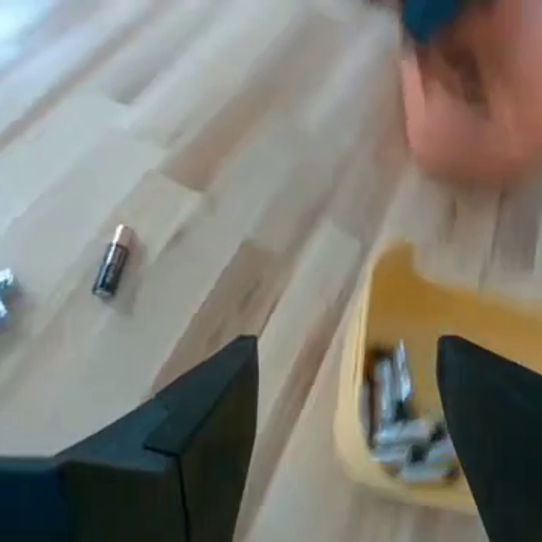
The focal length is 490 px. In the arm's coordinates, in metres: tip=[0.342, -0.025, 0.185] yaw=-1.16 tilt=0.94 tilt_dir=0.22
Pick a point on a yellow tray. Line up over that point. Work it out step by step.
Yellow tray: at (512, 339)
Where the gripper would land: (244, 492)
Offset right in the image ~ 0.189 m
Offset up in the image ~ 0.109 m
Image right, in the arm's axes = (cos(yaw), sin(yaw)) = (cos(-1.16), sin(-1.16)) = (0.399, -0.917)
Image up, in the arm's axes = (-sin(yaw), cos(yaw)) = (0.917, 0.399)
Move = offset right * image right + offset up * image up = 0.189 * (0.399, -0.917) + 0.109 * (0.917, 0.399) = (0.175, -0.130) m
Target = tip + move = (0.342, -0.025) + (0.175, -0.130) = (0.517, -0.155) m
Distance to move = sqrt(0.175**2 + (-0.130)**2) = 0.218 m
Already lined up (within 0.02 m)? 0.218 >= 0.02, so no
